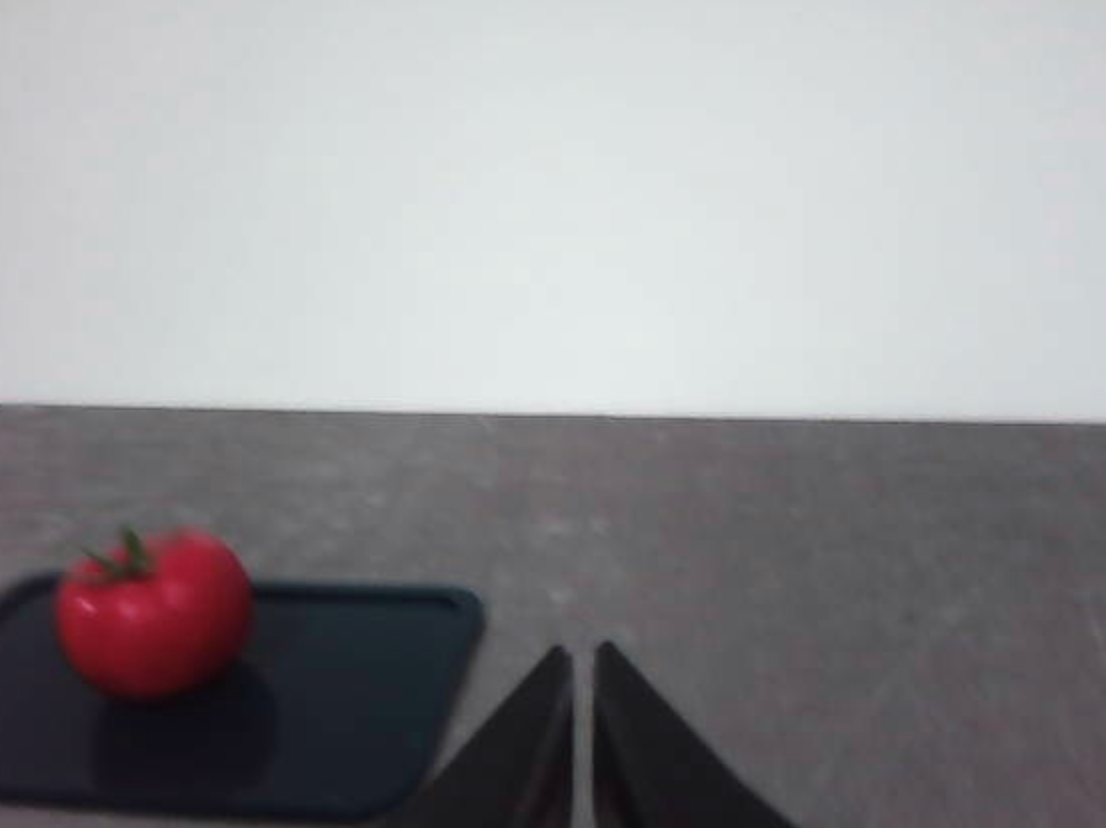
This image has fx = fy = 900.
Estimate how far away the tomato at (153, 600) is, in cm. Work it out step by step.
Actual span ≈ 7.1 cm
Edge pixels: (153, 539), (153, 697)
Span in pixels = 697 - 539 = 158 px
Depth = focal length * actual span / span in pixels = 900 * 7.1 / 158 = 40.4 cm
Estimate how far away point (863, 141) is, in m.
0.647
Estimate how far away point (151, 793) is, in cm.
36.2
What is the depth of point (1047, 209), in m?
0.654
